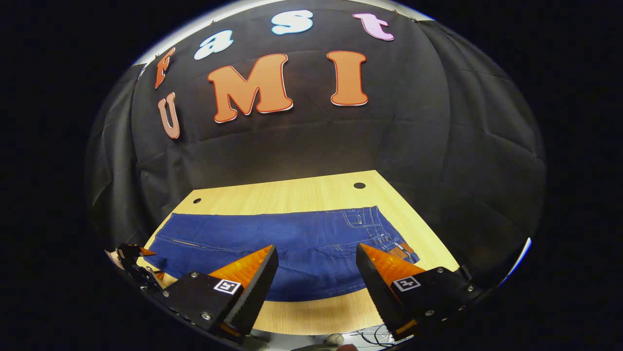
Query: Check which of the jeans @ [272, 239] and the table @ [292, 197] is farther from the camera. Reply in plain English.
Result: Ranking the jeans @ [272, 239] and the table @ [292, 197] by depth, the farther comes out as the table.
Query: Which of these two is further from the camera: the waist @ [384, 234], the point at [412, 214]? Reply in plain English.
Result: Out of the waist @ [384, 234] and the point at [412, 214], the one further from the camera is the point at [412, 214].
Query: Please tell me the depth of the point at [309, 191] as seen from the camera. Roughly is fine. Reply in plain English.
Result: The camera is separated from the point at [309, 191] by 64 cm.
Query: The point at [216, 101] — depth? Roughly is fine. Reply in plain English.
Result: In camera coordinates, the point at [216, 101] has a depth of 50 cm.
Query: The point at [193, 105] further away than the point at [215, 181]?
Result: no
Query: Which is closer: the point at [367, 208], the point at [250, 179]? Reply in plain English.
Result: Of the point at [367, 208] and the point at [250, 179], the lower depth value goes to the point at [367, 208].
